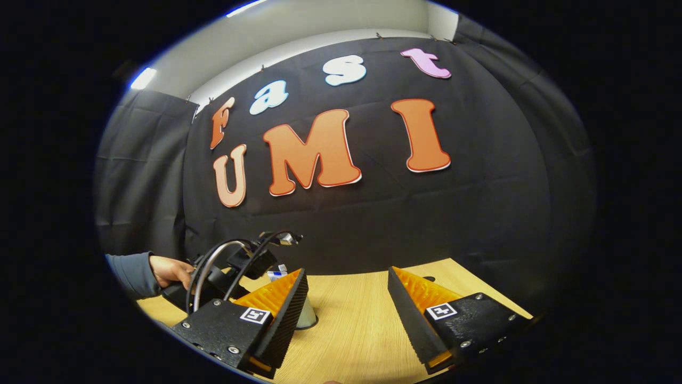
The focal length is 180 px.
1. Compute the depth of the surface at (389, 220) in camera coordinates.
~53.4 cm
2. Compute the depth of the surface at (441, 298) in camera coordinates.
~7.8 cm
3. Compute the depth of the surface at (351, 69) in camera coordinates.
~54.4 cm
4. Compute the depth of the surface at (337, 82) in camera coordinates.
~56.2 cm
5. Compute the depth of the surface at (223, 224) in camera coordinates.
~75.7 cm
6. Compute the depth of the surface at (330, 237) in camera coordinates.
~59.4 cm
